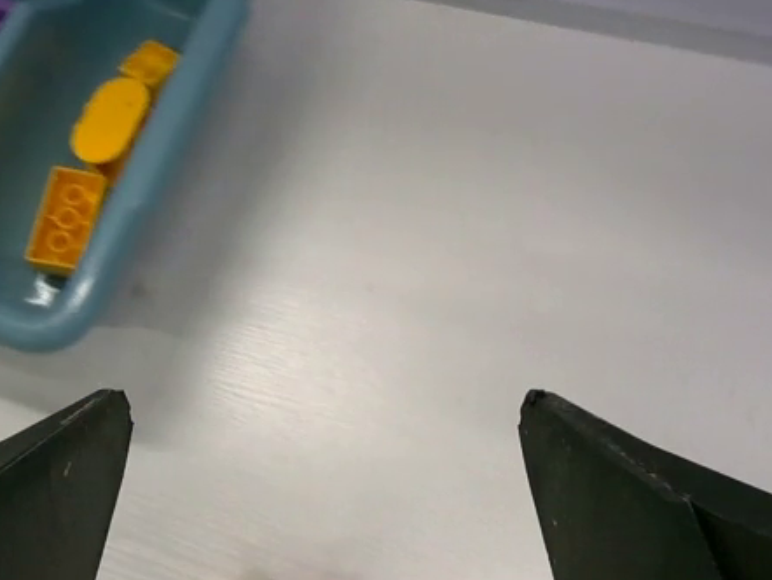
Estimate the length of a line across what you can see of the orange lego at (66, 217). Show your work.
Real size ≈ 6.7 cm
Endpoints: (48, 272), (82, 169)
Apparent size = √((82 − 48)² + (272 − 169)²) = 108 px
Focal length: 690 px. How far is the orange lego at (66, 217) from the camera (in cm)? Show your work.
Distance from the camera = focal length × real size / apparent size = 690 × 6.7 / 108 = 42.8 cm
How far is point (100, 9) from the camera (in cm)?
46.4
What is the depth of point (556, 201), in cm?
41.5
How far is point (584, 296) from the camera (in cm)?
39.2
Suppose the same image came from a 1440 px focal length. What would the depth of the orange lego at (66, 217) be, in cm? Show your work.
Distance from the camera = focal length × real size / apparent size = 1440 × 6.7 / 108 = 89.3 cm
